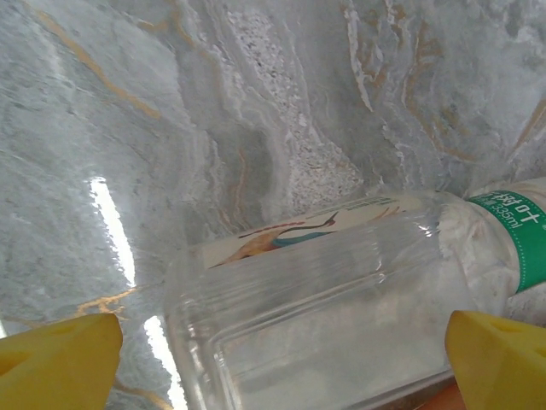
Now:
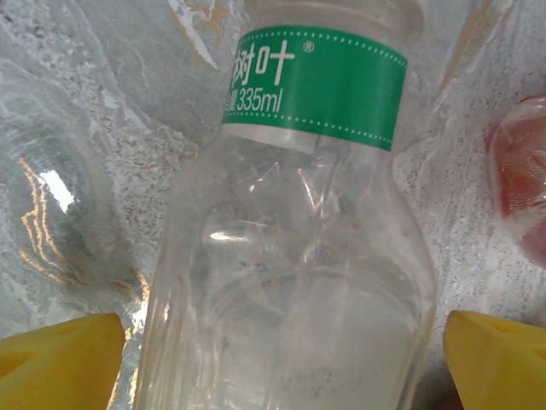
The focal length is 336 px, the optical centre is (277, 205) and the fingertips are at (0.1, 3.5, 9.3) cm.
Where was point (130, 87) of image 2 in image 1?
[317, 114]
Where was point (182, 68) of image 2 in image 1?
[350, 108]
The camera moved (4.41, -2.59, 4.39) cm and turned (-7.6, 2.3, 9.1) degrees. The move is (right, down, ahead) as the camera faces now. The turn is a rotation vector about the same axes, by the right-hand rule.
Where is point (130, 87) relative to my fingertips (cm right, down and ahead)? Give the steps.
In image 1: (317, 114)
Lens distortion: small
With the camera's turn undone = (317, 114) rotated by (7.6, -2.3, -9.1) degrees = (286, 60)
Disparity in x = 286 − 130 = 156 px
Pixels from centre = 286 − 277 = 9 px
Depth = (focal length × move right − pixels from centre × move ahead) ÷ disparity = (336 × 4.41 − 9 × 4.39) ÷ 156 = (1481.76 − 39.51) ÷ 156 = 1442.25 ÷ 156 = 9.2 cm
Right of the camera = (x − centre x) × depth ÷ focal length = (130 − 277) × 9.2 ÷ 336 = -4.0 cm
Down from the camera = (y − centre y) × depth ÷ focal length = (87 − 205) × 9.2 ÷ 336 = -3.2 cm
Offset = (right, down, depth) − fingertips = (-4.0, -3.2, 9.2) − (0.1, 3.5, 9.3) = (-4.1, -6.7, -0.1) cm
Is that point where the fingertips would close? no
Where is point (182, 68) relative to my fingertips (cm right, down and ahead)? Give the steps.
In image 1: (350, 108)
Lens distortion: small
With the camera's turn undone = (350, 108) rotated by (7.6, -2.3, -9.1) degrees = (319, 49)
Disparity in x = 319 − 182 = 137 px
Pixels from centre = 319 − 277 = 42 px
Depth = (focal length × move right − pixels from centre × move ahead) ÷ disparity = (336 × 4.41 − 42 × 4.39) ÷ 137 = (1481.76 − 184.38) ÷ 137 = 1297.38 ÷ 137 = 9.5 cm
Right of the camera = (x − centre x) × depth ÷ focal length = (182 − 277) × 9.5 ÷ 336 = -2.7 cm
Down from the camera = (y − centre y) × depth ÷ focal length = (68 − 205) × 9.5 ÷ 336 = -3.9 cm
Offset = (right, down, depth) − fingertips = (-2.7, -3.9, 9.5) − (0.1, 3.5, 9.3) = (-2.8, -7.4, 0.2) cm
Is that point where the fingertips would close? no
